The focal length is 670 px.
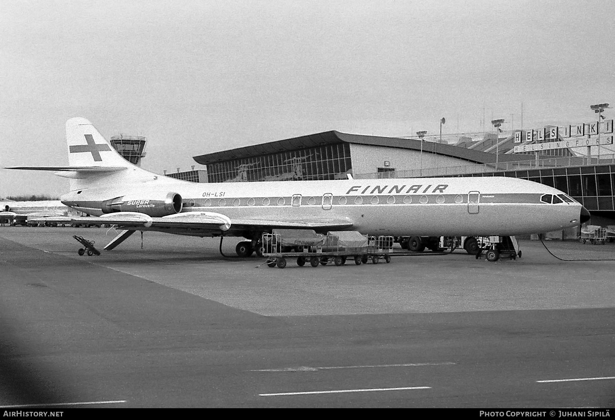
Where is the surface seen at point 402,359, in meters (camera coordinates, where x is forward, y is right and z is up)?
(9.64, 1.35, -2.15)

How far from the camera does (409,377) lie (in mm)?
8539

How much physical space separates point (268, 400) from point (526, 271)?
1959 centimetres

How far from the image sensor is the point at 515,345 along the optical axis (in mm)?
10812

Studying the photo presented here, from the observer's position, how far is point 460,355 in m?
9.93

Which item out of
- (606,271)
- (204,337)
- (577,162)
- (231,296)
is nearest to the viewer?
(204,337)

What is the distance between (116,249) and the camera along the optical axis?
132ft

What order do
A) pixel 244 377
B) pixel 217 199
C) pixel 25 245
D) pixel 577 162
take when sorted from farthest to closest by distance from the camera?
pixel 577 162
pixel 25 245
pixel 217 199
pixel 244 377

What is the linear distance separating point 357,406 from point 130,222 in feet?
77.3

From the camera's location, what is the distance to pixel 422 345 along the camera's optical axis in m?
10.8

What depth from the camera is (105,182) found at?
36.3 meters

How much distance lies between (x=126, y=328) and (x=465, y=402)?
703cm

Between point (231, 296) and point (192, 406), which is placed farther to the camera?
point (231, 296)

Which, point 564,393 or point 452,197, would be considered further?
point 452,197

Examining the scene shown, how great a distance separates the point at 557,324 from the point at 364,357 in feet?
17.0

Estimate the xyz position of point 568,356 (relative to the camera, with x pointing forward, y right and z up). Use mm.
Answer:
(9898, 3840, -2159)

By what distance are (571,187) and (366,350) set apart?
154 ft

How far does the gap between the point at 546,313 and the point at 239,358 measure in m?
7.87

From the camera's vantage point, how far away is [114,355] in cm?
981

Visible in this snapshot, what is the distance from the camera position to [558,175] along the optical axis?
53719 mm

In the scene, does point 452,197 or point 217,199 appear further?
point 217,199

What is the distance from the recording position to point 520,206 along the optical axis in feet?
91.5

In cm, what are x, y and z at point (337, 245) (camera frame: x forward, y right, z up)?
(2797, 127, -148)
